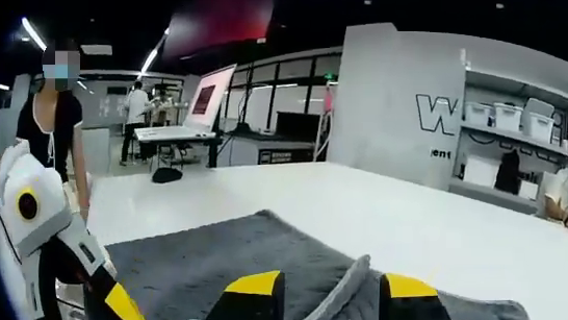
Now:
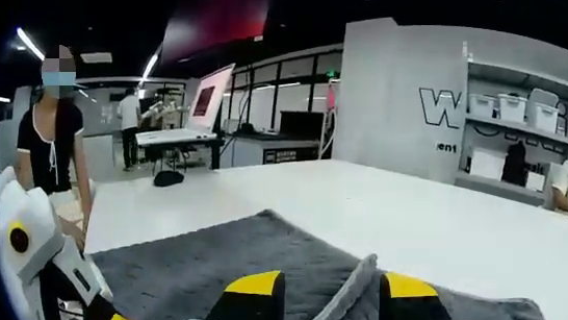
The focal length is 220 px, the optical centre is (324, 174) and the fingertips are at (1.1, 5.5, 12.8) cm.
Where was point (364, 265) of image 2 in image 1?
[359, 265]
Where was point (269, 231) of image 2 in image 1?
[267, 230]
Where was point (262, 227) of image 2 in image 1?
[260, 226]
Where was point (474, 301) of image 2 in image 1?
[464, 302]
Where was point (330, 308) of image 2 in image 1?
[326, 303]
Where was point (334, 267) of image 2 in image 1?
[330, 266]
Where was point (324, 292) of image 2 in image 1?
[320, 289]
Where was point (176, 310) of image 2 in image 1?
[178, 302]
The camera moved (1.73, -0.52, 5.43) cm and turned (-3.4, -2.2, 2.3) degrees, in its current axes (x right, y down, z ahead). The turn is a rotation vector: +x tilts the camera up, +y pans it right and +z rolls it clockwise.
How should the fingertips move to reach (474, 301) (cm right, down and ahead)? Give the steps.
Match in image 1: (464, 302)
Lens distortion: too large to triangulate
Depth by eye ≈ 18.5 cm
Right of the camera ≈ 18.0 cm
Down from the camera ≈ 15.3 cm
From the fingertips = (right, down, depth) − fingertips = (18.0, 15.3, 18.5) − (1.1, 5.5, 12.8) = (16.9, 9.8, 5.7) cm
Between the fingers? no
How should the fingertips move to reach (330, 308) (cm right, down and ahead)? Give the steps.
Match in image 1: (326, 303)
Lens distortion: too large to triangulate
Depth by eye ≈ 16.9 cm
Right of the camera ≈ 0.5 cm
Down from the camera ≈ 11.8 cm
From the fingertips = (right, down, depth) − fingertips = (0.5, 11.8, 16.9) − (1.1, 5.5, 12.8) = (-0.6, 6.3, 4.1) cm
Between the fingers? no
